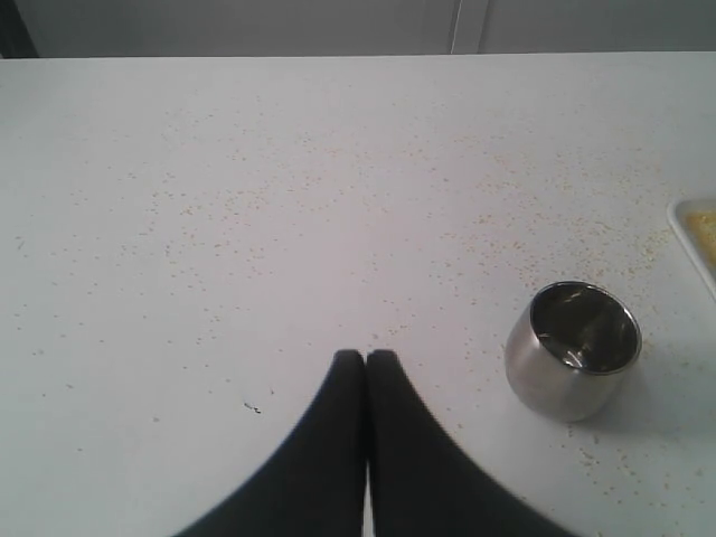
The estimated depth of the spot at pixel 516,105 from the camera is 0.61 metres.
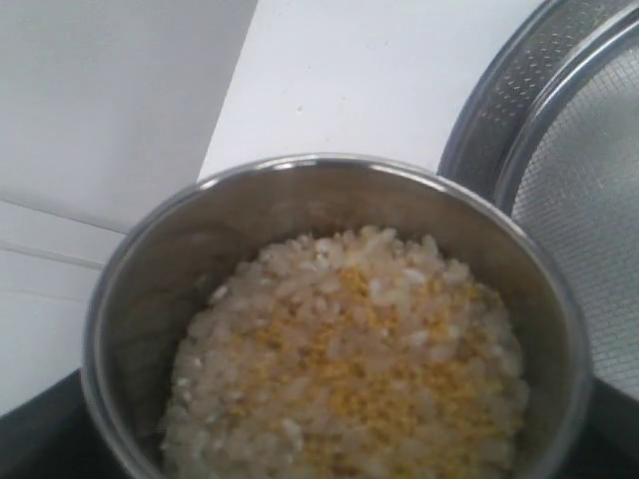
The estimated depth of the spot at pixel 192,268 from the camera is 0.11 metres.
